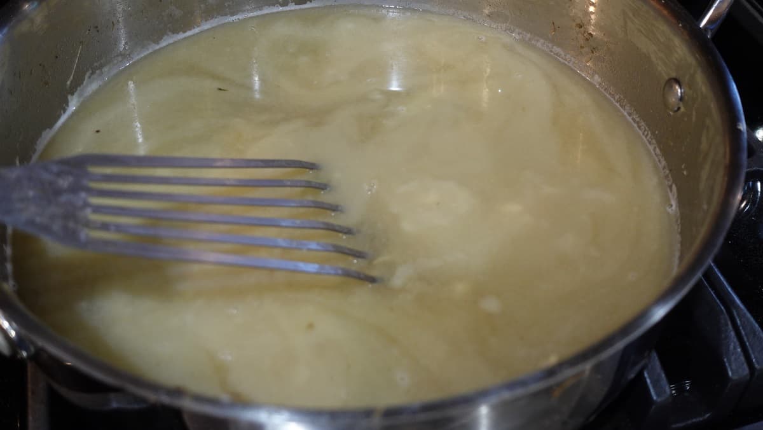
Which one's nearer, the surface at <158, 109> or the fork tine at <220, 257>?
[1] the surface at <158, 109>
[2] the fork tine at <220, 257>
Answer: [2]
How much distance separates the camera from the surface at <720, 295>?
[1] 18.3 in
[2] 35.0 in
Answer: [1]
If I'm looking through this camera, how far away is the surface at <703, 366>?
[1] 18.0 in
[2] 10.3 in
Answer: [1]
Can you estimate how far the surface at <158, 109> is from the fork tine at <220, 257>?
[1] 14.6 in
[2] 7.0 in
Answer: [2]
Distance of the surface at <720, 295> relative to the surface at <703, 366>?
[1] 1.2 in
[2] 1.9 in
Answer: [1]
